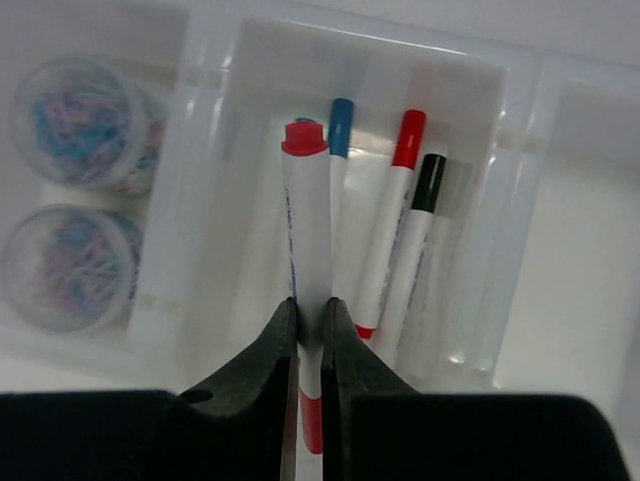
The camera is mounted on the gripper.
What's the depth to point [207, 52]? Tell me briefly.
The distance from the camera to point [207, 52] is 16.6 cm.
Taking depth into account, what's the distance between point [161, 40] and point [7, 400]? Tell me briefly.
The distance from point [161, 40] to point [7, 400] is 18.0 cm.
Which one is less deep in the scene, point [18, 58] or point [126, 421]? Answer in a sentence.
When point [18, 58] and point [126, 421] are compared by distance to the camera, the closer is point [126, 421].
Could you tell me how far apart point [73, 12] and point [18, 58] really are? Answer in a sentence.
The real-world distance between point [73, 12] and point [18, 58] is approximately 5.1 cm.
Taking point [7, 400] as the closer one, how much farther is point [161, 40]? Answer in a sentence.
From the camera, point [161, 40] is more distant than point [7, 400] by 14.8 cm.
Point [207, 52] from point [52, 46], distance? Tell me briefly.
The Euclidean distance from point [207, 52] to point [52, 46] measures 8.4 cm.
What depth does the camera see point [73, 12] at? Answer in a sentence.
The estimated depth of point [73, 12] from the camera is 17.9 cm.
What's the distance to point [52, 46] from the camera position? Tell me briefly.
The scene depth at point [52, 46] is 19.9 cm.
